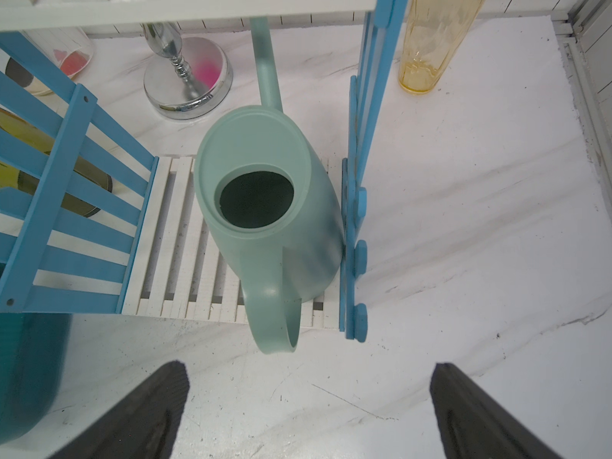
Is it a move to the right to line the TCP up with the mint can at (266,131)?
no
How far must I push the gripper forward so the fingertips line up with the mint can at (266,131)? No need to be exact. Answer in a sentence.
The forward offset of the mint can at (266,131) from the gripper's fingertips along the gripper's axis is 12cm.
